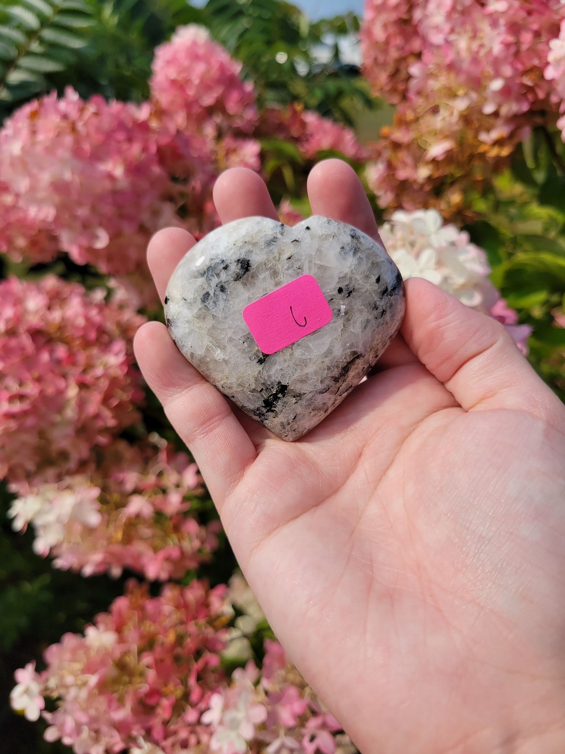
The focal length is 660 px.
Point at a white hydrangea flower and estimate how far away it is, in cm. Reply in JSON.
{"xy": [438, 255], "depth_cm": 33.2}
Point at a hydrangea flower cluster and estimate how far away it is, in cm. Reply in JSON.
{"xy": [120, 515], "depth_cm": 35.1}
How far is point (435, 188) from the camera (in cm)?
41.3
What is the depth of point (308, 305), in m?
0.295
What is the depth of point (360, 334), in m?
0.296
